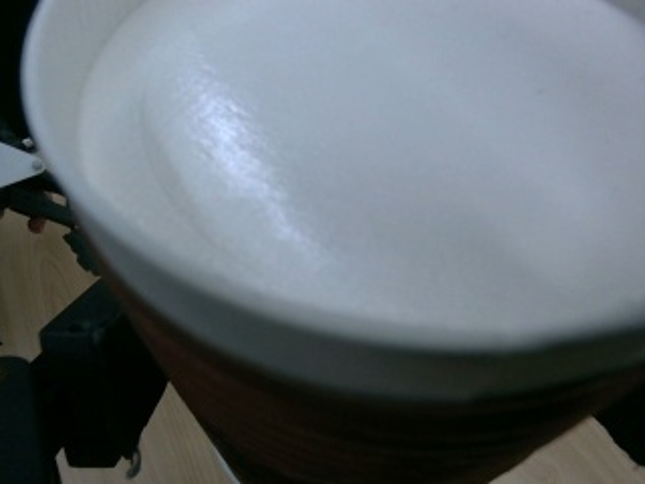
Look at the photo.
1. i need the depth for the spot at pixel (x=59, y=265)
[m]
0.469 metres
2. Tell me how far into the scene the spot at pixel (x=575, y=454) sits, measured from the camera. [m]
0.354 metres
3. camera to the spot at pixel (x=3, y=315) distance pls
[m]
0.438 metres
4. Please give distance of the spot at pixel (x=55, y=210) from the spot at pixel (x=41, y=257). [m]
0.194 metres
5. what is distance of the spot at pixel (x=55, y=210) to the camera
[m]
0.320 metres
